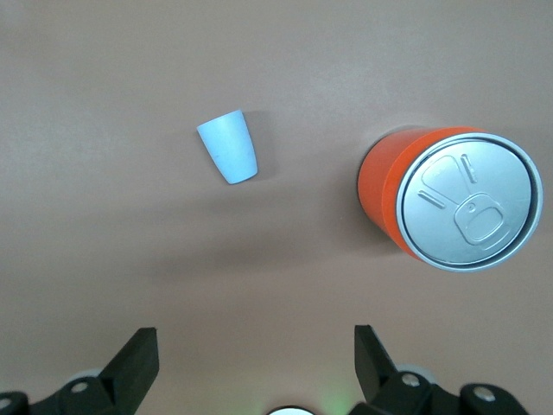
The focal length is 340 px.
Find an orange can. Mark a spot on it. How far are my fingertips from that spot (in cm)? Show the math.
Where the fingertips would meet: pixel (256, 330), depth ~ 16.4 cm
Orange can: pixel (454, 192), depth ~ 38.1 cm
Ahead = object depth - fingertip depth = 38.1 - 16.4 = 21.7 cm
Right of the fingertips ~ 21.2 cm
Down from the fingertips ~ -7.9 cm
Distance = sqrt(ahead**2 + right**2 + down**2) = sqrt(21.7**2 + 21.2**2 + (-7.9)**2) = 31.3 cm
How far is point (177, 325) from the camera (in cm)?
66.4
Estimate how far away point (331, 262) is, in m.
0.622
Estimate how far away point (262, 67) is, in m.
0.557
